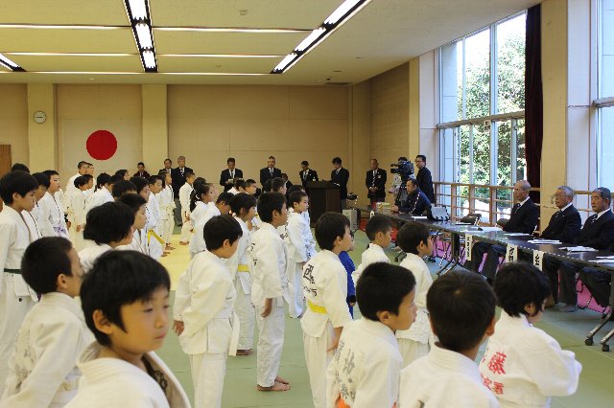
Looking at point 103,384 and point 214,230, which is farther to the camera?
point 214,230

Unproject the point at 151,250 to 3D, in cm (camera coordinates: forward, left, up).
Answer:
(629, 154, -46)

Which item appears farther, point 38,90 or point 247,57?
point 38,90

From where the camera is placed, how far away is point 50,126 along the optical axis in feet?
56.4

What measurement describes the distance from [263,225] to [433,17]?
633cm

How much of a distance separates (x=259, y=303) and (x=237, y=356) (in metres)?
0.91

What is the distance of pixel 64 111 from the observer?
17.6 m

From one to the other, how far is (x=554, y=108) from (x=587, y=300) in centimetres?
306

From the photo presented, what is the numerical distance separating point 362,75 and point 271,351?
40.5 ft

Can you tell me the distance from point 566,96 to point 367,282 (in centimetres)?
753

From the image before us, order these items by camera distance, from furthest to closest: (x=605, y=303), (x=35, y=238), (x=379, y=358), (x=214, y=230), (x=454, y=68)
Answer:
(x=454, y=68), (x=605, y=303), (x=35, y=238), (x=214, y=230), (x=379, y=358)

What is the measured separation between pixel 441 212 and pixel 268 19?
12.9 feet

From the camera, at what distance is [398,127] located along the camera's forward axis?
627 inches

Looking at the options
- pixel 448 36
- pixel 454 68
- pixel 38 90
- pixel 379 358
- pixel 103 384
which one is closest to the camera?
pixel 103 384

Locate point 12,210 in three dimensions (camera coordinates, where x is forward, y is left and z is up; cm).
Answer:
(425, 196, -4)

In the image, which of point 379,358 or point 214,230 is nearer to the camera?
point 379,358

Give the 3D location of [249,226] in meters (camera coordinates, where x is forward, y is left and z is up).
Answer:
(6.48, 0.58, -0.23)

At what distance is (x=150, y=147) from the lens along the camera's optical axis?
17641mm

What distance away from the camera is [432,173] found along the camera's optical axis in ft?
47.1

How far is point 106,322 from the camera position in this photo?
5.05 feet

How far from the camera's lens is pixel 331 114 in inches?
737

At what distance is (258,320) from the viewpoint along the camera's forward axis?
5500 millimetres

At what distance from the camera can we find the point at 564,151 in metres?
8.99
